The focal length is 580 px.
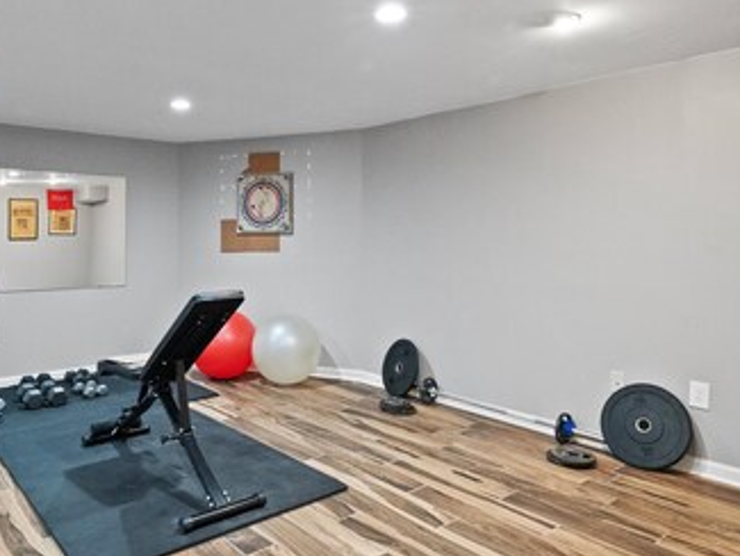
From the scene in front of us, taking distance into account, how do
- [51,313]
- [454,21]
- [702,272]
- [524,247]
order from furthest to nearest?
1. [51,313]
2. [524,247]
3. [702,272]
4. [454,21]

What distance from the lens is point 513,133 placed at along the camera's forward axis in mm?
3950

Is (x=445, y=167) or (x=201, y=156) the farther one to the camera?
(x=201, y=156)

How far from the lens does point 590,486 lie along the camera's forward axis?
3133mm

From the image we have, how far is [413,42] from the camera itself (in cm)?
275

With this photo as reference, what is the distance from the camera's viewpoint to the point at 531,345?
398cm

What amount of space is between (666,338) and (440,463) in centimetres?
141

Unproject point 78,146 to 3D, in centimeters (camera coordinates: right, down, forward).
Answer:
(-260, -117, 476)

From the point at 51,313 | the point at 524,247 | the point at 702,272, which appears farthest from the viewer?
the point at 51,313

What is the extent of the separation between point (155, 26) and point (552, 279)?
2.77 meters

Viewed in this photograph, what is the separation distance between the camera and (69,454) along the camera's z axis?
10.2 ft

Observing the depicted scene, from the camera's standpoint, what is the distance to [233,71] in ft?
10.1

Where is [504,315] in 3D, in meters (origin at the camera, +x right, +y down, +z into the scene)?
(0.88, 0.24, 4.10)

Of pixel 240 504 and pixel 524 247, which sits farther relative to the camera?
pixel 524 247

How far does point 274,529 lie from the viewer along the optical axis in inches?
98.0

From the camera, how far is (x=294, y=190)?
5117 millimetres

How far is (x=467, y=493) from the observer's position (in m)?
2.96

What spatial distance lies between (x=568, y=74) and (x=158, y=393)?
9.53ft

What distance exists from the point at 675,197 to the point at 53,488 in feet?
11.6

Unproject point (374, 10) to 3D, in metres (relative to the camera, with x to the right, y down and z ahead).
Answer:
(0.01, -1.12, 2.33)

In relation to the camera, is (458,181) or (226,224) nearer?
(458,181)

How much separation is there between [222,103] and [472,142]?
1.80 metres

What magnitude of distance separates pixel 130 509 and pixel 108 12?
2171 mm
